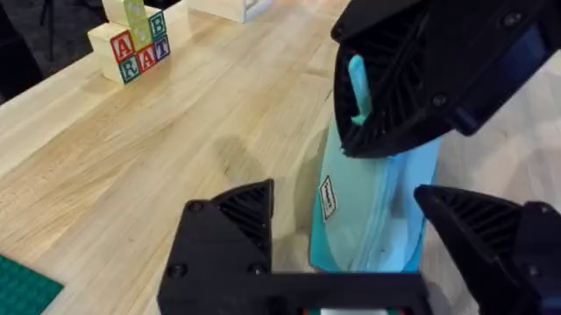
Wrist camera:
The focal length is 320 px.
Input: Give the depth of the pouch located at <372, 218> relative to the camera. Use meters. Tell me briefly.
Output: The camera sees the pouch located at <372, 218> at a depth of 0.19 meters.
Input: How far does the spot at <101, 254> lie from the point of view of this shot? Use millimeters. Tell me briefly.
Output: The spot at <101, 254> sits 237 millimeters from the camera.
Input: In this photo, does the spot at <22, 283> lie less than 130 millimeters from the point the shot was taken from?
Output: No
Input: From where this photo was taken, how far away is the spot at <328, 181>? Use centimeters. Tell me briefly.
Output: From the viewpoint of this photo, the spot at <328, 181> is 25 centimeters away.
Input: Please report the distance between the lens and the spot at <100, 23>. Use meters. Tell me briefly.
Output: The z-distance from the camera to the spot at <100, 23> is 2.25 meters.
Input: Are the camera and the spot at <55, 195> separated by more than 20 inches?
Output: No
